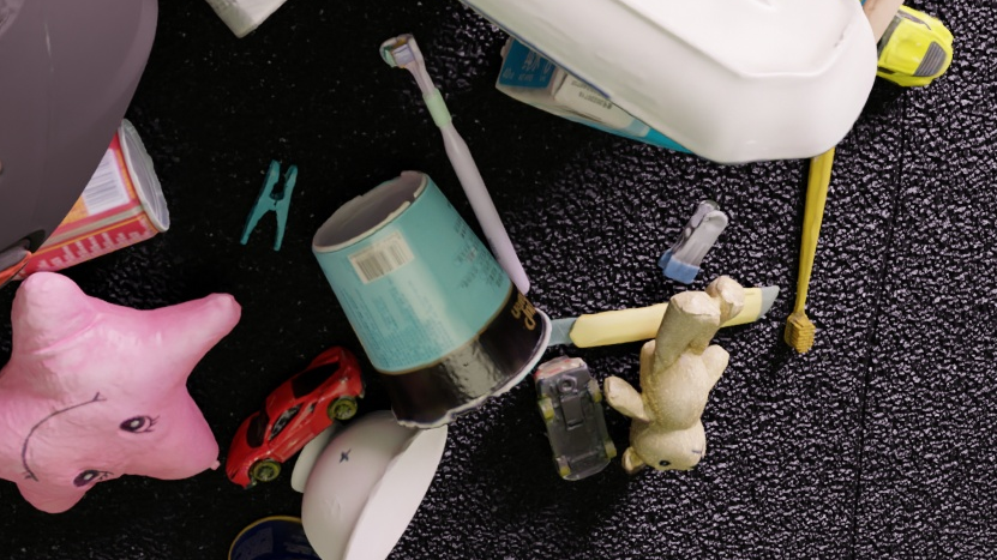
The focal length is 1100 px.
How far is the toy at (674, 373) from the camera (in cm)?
71.7
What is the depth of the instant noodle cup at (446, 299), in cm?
64.3
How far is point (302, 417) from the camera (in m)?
0.662
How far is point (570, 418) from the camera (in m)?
0.719
